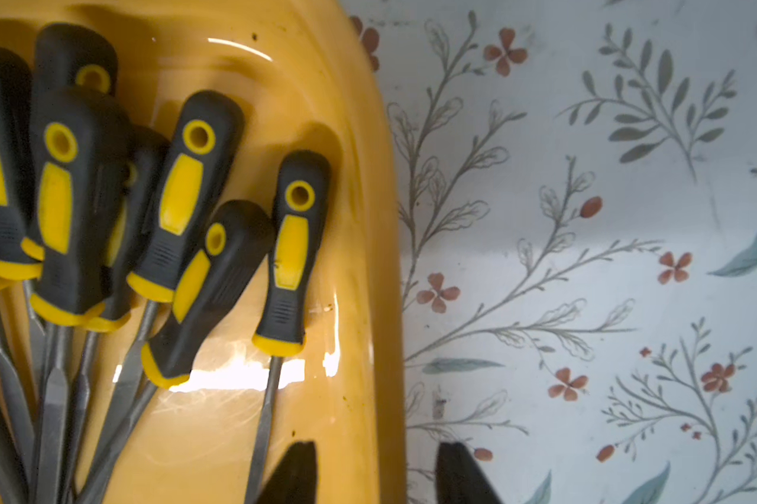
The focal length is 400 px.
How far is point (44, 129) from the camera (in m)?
0.096
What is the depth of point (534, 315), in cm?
14.5
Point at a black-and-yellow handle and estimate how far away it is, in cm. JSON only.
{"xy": [222, 266], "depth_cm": 11.1}
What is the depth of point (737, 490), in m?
0.170
